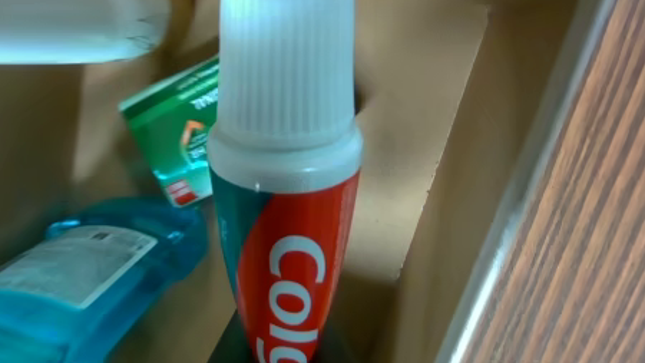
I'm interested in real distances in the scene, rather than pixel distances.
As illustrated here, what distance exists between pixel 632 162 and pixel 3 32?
0.766ft

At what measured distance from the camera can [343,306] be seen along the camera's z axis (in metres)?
0.245

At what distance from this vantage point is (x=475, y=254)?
0.127m

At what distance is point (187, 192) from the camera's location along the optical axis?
0.679 ft

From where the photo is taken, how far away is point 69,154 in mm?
232

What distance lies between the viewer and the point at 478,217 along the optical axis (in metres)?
0.136

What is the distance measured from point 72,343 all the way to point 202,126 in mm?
95

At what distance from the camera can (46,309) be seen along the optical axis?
144 millimetres

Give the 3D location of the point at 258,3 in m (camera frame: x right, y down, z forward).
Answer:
(-0.008, -0.021, 0.055)

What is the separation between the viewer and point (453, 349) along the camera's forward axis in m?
0.128

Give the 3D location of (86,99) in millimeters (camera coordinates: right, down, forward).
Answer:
(-120, -42, 227)

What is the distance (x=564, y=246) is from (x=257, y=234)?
20.1 centimetres

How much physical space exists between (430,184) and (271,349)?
0.531 feet

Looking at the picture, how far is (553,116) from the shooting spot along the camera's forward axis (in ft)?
0.353

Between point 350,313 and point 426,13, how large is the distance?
0.492 feet

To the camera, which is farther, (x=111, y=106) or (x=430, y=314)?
(x=111, y=106)

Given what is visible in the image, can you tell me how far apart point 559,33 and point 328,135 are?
81 mm

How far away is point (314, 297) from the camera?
6.7cm

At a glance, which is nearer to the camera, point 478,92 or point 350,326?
point 478,92

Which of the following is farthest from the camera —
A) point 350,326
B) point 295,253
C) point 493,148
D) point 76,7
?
point 350,326

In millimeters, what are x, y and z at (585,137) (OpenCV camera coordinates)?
(112, -19, 207)

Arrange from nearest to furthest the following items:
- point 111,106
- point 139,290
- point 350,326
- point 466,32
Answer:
point 139,290, point 466,32, point 111,106, point 350,326

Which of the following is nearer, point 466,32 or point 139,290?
point 139,290
